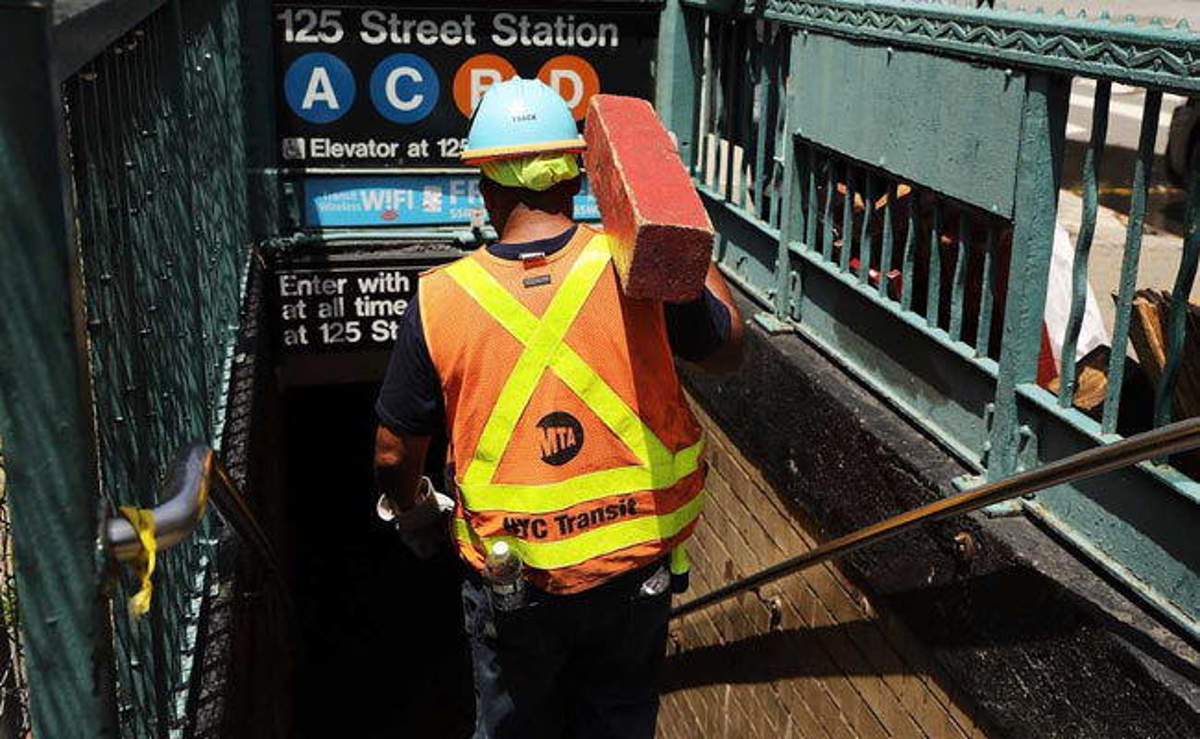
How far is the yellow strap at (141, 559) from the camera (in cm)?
184.8
